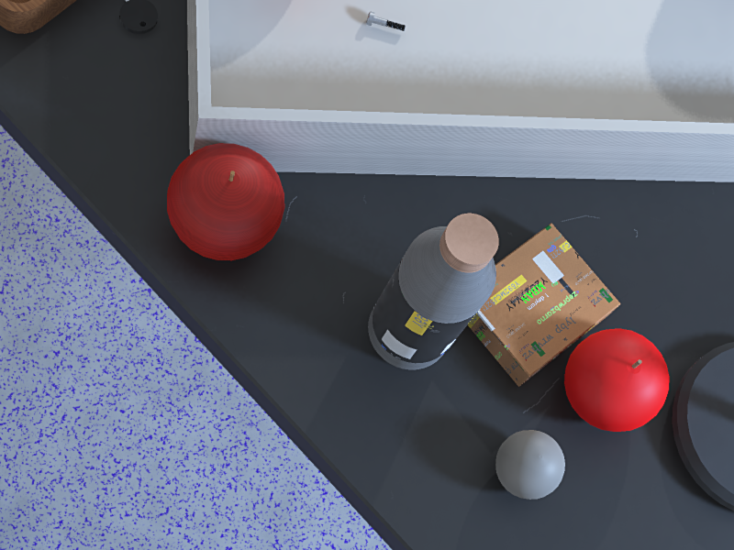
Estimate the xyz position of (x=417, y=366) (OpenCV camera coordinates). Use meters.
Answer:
(0.032, 0.058, 0.875)

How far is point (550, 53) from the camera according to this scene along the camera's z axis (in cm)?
98.2

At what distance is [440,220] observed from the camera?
92.3 cm

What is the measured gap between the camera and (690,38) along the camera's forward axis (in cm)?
101.0

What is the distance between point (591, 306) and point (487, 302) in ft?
0.23

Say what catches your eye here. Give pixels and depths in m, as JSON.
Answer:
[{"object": "bottle", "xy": [435, 291], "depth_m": 0.770}, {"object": "box", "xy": [540, 304], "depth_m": 0.887}]

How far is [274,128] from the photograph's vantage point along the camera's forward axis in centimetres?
85.3

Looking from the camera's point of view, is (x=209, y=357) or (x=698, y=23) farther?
(x=209, y=357)

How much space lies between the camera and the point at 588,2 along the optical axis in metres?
1.00

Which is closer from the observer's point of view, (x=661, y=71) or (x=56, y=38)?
(x=56, y=38)

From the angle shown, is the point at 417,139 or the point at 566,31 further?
the point at 566,31

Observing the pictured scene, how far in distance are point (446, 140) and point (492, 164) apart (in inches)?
2.08

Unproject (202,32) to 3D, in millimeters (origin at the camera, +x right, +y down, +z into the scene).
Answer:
(-102, -151, 853)

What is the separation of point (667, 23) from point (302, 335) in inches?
14.60

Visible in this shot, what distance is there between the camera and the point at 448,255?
2.444 feet

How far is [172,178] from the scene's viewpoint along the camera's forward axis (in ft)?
2.79

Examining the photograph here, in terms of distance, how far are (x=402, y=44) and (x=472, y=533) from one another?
343 millimetres

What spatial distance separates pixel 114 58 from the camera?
0.92m
